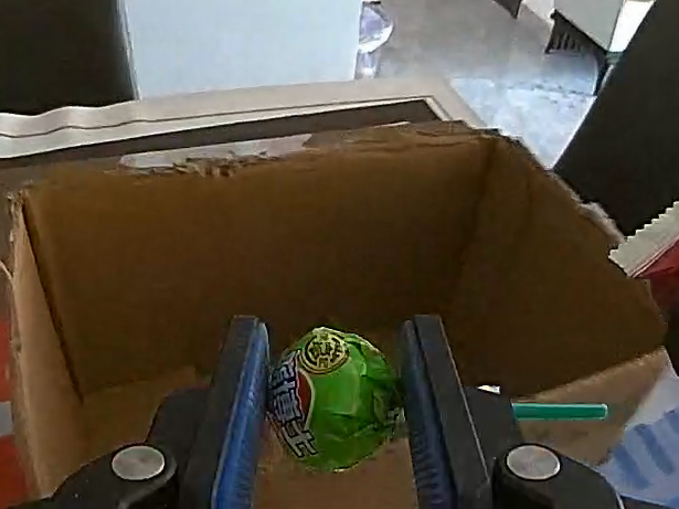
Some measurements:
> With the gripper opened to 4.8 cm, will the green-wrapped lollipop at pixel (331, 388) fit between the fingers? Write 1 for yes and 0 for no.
1
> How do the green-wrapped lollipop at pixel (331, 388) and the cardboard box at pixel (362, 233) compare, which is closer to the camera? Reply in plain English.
Should be the green-wrapped lollipop.
